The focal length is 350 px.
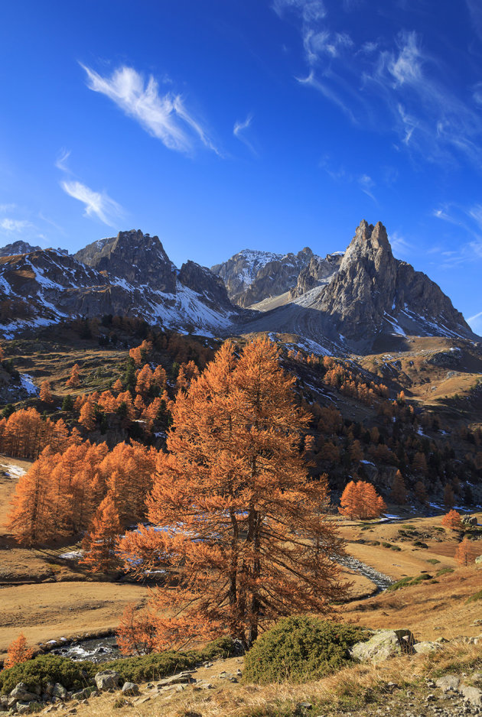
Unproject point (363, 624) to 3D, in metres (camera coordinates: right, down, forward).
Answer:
(7.91, 17.22, 22.78)

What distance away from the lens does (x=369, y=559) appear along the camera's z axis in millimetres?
52000

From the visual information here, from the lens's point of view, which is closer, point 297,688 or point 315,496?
point 297,688

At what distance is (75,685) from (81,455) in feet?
186

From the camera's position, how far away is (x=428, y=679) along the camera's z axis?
6191 millimetres

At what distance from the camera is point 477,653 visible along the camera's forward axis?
22.1ft

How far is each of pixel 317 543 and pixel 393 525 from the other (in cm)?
7561

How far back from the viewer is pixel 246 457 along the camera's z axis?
12.8 metres

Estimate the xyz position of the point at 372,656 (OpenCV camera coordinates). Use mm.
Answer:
(2982, 6750, 7945)

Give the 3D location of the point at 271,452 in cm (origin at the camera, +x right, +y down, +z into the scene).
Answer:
(123, 376, 1400)

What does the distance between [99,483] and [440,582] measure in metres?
45.5

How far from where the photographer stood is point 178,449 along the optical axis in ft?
45.6

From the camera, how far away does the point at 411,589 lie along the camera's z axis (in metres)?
34.6

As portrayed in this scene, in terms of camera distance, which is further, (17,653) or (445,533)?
(445,533)

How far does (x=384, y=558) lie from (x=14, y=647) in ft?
166

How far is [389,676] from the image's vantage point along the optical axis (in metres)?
6.46

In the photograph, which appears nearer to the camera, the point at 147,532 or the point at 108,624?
the point at 147,532

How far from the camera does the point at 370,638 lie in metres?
8.95

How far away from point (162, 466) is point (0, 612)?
26479mm

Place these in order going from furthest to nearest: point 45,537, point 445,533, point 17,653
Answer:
point 445,533 → point 45,537 → point 17,653

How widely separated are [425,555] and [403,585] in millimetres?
25221

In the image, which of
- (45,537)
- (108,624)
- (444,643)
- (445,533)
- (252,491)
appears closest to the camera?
(444,643)

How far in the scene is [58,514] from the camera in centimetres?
4581
